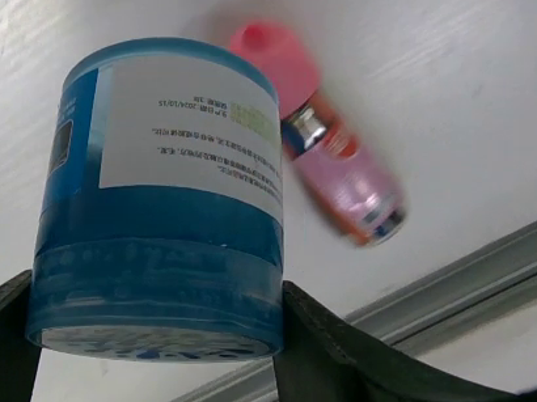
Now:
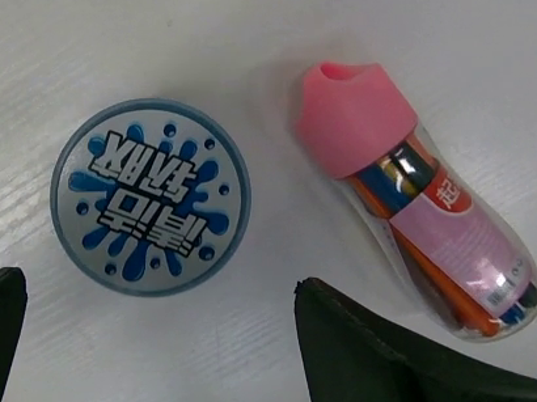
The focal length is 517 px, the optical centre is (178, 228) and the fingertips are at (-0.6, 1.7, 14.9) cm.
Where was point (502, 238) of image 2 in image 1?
[379, 175]
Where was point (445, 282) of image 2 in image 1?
[333, 206]
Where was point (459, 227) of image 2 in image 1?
[344, 169]
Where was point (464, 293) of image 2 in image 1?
[346, 215]
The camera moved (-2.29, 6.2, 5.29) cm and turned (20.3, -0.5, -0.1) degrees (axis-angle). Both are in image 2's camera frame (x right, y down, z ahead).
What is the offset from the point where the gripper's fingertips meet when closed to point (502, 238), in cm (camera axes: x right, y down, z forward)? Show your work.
Same point in image 1: (379, 175)
Lens distortion: small
Without the rotation = (379, 175) rotated by (-20.3, 0.5, 0.1) degrees = (390, 362)
Shift in y = 362 - 238 = 124 px
Pixels from centre = 362 - 228 = 134 px
Depth = (focal length * move down - pixels from centre * move ahead) / shift = (517 * 6.2 - 134 * 5.29) / 124 = (3205.4 - 708.86) / 124 = 2496.54 / 124 = 20.1 cm
Right of the camera = (x - centre x) * depth / focal length = (502 - 178) * 20.1 / 517 = 12.6 cm
Down from the camera = (y - centre y) * depth / focal length = (238 - 228) * 20.1 / 517 = 0.4 cm
Offset = (right, down, depth) - fingertips = (12.6, 0.4, 20.1) - (-0.6, 1.7, 14.9) = (13.2, -1.3, 5.2) cm
Between the fingers? no
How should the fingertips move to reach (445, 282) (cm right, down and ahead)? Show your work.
Same point in image 1: (333, 206)
Lens distortion: small
Without the rotation = (333, 206) rotated by (-20.3, 0.5, 0.1) degrees = (346, 395)
Shift in y = 395 - 282 = 113 px
Pixels from centre = 395 - 228 = 167 px
Depth = (focal length * move down - pixels from centre * move ahead) / shift = (517 * 6.2 - 167 * 5.29) / 113 = (3205.4 - 883.43) / 113 = 2321.97 / 113 = 20.5 cm
Right of the camera ≈ 10.7 cm
Down from the camera ≈ 2.2 cm
Offset = (right, down, depth) - fingertips = (10.7, 2.2, 20.5) - (-0.6, 1.7, 14.9) = (11.3, 0.5, 5.6) cm
Between the fingers? no
